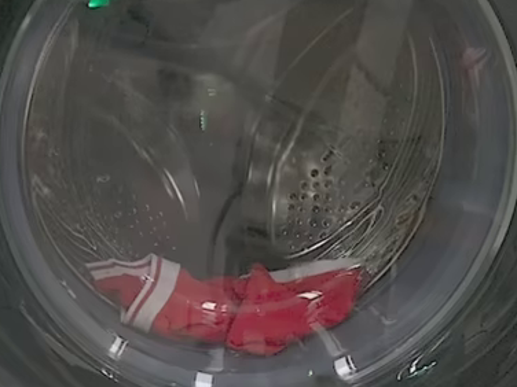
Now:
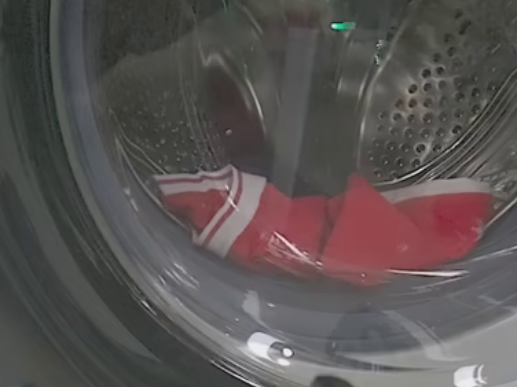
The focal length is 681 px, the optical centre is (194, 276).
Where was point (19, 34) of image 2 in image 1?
out of view
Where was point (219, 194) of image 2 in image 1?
[140, 278]
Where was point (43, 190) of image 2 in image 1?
out of view
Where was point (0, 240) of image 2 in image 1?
out of view
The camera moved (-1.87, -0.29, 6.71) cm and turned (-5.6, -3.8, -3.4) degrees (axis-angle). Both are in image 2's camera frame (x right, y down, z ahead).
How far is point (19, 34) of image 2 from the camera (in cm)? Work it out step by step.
Same point in image 1: out of view, so can't triangulate
Estimated depth ≈ 29.0 cm
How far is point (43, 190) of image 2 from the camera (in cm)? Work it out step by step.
Same point in image 1: out of view, so can't triangulate
Estimated depth ≈ 31.6 cm
